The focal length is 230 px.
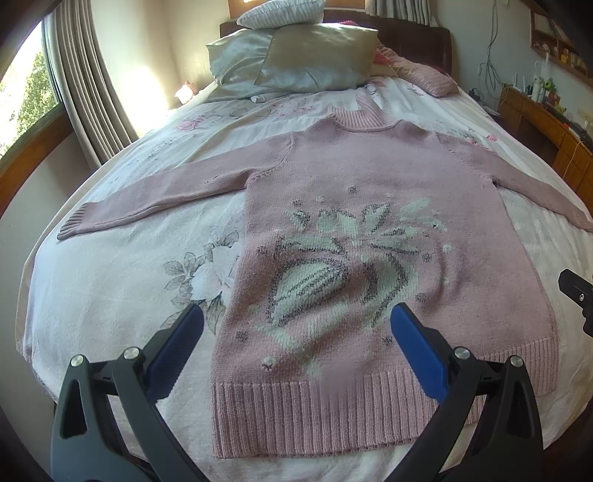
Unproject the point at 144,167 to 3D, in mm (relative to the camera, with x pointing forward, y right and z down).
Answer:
(419, -354, -176)

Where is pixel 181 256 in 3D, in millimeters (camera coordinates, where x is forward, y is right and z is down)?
(277, -156, 17)

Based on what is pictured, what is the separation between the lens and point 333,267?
0.243m

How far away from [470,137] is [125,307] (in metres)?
0.801

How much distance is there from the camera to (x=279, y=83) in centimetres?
67.9

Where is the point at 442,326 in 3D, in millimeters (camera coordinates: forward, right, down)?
(194, 153, 87)

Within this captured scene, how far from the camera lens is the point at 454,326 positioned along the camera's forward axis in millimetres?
190

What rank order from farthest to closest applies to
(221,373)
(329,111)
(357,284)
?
(329,111) > (357,284) > (221,373)

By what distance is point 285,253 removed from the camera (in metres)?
0.258

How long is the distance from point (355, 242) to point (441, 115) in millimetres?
668

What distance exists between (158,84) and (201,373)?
198.3cm

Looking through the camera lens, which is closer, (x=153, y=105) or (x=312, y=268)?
(x=312, y=268)

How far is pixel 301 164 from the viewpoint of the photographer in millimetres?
371

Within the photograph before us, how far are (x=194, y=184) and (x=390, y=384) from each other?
407 millimetres

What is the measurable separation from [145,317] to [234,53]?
103.1 centimetres

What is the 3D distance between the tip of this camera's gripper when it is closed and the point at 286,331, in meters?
0.092

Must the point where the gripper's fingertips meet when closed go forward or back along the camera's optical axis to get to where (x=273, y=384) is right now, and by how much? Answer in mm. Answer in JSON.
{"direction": "forward", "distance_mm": 43}

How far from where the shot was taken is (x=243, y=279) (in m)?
0.233

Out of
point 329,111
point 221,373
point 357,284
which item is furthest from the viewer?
point 329,111

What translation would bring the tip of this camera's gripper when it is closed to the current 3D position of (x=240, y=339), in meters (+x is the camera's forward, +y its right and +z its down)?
(0.070, -0.055, 0.057)

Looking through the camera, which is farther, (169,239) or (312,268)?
(169,239)

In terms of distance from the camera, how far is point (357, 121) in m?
0.448

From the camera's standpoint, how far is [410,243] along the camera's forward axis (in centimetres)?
25.5

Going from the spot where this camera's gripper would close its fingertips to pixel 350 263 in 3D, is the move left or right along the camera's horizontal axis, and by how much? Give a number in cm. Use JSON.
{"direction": "right", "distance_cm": 5.8}

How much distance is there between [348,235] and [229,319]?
16.7 cm

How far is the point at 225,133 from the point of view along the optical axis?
492 millimetres

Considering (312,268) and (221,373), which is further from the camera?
(312,268)
